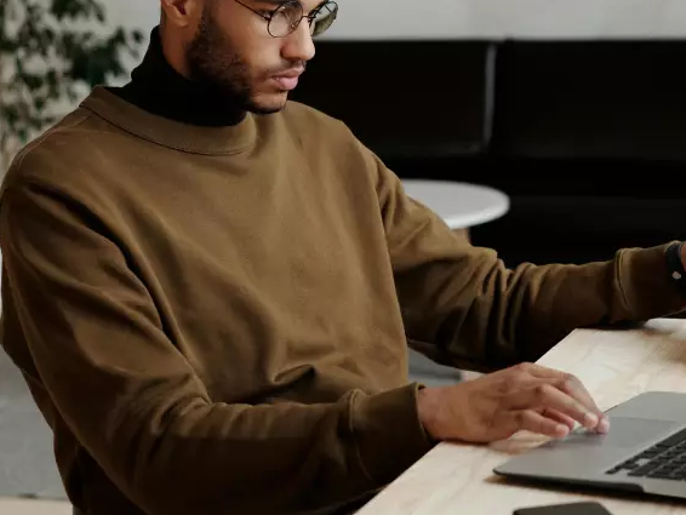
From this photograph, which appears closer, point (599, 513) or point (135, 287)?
point (599, 513)

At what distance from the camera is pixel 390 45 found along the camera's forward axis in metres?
5.32

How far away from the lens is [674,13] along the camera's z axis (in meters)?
5.22

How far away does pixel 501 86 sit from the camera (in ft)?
17.1

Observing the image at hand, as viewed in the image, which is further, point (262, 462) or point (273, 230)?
point (273, 230)

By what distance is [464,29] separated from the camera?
5.51 metres

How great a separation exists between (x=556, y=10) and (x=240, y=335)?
12.8 feet

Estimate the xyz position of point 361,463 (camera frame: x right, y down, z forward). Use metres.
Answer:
(0.02, 0.18, 1.44)

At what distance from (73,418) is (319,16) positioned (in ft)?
1.75

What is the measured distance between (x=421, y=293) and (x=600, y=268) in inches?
8.4

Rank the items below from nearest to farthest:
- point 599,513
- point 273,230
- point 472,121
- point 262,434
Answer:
point 599,513 < point 262,434 < point 273,230 < point 472,121

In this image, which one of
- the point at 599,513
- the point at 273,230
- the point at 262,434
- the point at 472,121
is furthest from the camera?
the point at 472,121

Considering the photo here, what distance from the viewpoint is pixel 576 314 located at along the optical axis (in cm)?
185

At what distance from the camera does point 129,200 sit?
1626 mm

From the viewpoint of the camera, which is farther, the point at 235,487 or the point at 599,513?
the point at 235,487

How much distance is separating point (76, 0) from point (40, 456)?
2.13 meters

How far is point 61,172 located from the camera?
1585mm

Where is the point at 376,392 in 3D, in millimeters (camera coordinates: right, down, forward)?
(34, 137, 1708)

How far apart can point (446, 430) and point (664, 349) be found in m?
0.42

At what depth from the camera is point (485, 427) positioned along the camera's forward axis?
1.43 metres

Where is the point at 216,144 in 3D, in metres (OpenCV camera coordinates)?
(-0.13, -0.12, 1.75)

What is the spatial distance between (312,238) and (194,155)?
15 cm

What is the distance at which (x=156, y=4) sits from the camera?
5.95 meters
